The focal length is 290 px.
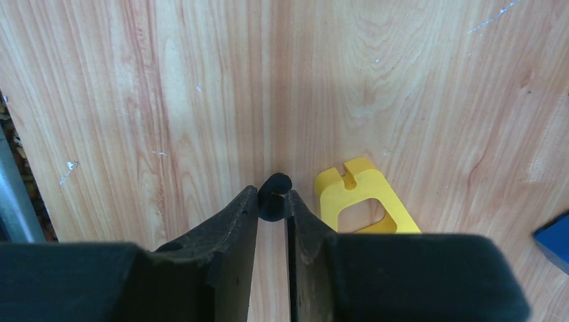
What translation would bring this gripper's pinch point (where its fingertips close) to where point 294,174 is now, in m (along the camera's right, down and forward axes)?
(0.013, -0.010, 0.015)

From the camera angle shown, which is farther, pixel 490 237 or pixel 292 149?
pixel 490 237

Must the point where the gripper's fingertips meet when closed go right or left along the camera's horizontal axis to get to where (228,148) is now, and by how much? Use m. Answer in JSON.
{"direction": "left", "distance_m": 0.022}

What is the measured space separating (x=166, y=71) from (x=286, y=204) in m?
0.082

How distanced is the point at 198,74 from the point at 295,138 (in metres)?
0.058

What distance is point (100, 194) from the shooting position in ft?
0.504

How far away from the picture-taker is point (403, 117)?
15.8 centimetres

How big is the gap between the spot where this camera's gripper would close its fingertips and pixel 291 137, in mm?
32

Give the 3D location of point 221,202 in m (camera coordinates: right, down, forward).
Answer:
(-0.035, 0.025, 0.165)

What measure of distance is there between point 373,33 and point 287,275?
157 mm

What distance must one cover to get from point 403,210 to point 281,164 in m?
0.076

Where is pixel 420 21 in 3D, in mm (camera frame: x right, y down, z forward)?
(67, -66, 137)

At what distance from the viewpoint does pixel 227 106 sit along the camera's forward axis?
0.143 m

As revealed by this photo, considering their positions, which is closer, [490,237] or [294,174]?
[294,174]

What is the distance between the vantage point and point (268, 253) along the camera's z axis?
186mm

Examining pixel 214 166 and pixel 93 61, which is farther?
pixel 214 166

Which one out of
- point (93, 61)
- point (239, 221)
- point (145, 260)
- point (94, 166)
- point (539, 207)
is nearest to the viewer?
point (145, 260)

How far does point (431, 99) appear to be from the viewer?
0.509 feet

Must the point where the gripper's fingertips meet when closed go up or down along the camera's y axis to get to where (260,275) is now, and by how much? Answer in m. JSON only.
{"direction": "down", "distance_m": 0.060}

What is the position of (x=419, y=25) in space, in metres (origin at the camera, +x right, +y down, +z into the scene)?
(0.066, -0.064, 0.138)

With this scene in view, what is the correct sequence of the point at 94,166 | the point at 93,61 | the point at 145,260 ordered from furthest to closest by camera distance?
the point at 94,166 → the point at 93,61 → the point at 145,260

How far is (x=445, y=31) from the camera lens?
141mm

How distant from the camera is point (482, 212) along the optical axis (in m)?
0.196

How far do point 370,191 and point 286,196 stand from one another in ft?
0.160

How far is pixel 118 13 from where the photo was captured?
0.120m

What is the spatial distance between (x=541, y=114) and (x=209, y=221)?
0.198 m

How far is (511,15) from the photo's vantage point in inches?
5.57
